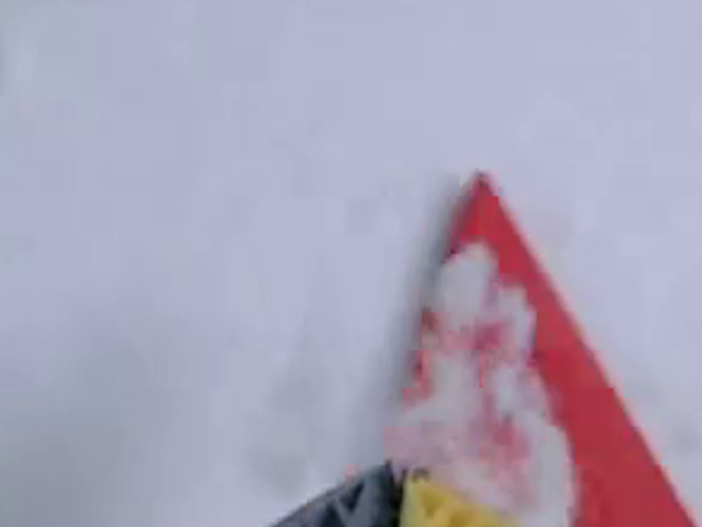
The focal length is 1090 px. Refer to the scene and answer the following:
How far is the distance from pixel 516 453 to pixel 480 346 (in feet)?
0.062

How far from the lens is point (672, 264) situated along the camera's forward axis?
0.187 metres

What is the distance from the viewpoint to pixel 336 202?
0.192 m

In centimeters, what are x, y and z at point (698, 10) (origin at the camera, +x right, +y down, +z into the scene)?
(6.6, -4.8, 20.5)

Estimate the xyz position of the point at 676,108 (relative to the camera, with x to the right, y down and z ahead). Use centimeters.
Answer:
(6.0, -2.8, 19.7)

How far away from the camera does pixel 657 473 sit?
17.7 cm

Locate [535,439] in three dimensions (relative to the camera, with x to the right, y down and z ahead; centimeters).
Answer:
(3.0, 2.9, 17.8)

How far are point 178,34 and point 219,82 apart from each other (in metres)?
0.012

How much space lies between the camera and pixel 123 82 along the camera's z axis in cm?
20.0

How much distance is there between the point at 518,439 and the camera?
0.178 meters

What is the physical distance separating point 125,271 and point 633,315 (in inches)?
3.43

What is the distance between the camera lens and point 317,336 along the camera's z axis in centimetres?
18.4

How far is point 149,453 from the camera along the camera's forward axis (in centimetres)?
18.0

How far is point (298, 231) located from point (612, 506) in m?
0.071

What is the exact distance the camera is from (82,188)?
19.4 centimetres

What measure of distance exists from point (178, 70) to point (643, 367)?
98 millimetres

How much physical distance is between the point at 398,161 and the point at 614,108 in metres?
0.041

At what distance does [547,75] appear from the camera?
20.0 centimetres
